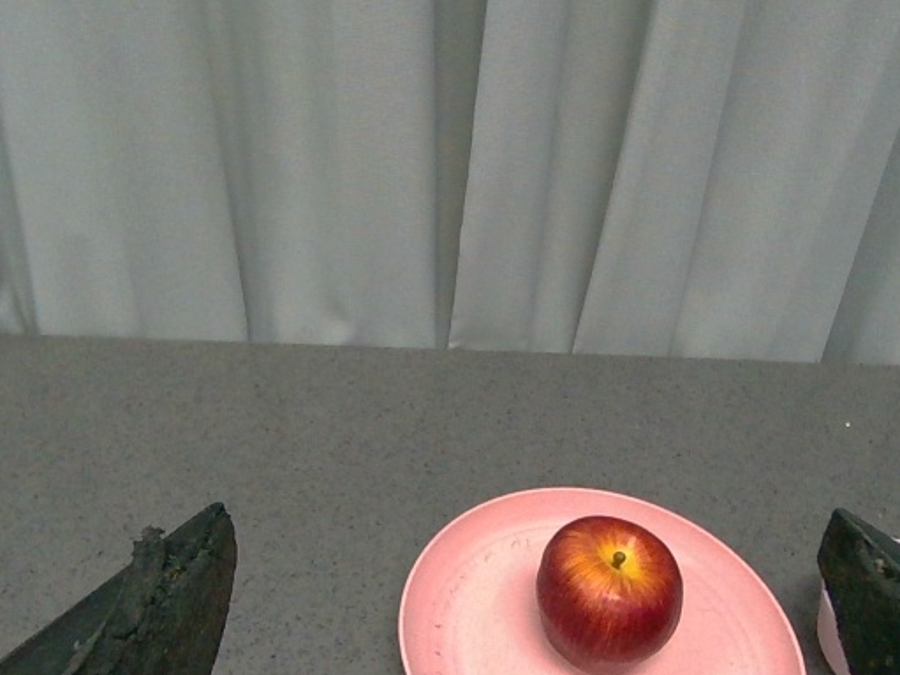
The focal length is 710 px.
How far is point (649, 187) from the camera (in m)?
0.616
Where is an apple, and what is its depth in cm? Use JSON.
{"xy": [608, 577], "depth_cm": 36.3}
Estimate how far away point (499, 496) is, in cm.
52.7
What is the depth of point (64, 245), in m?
0.643
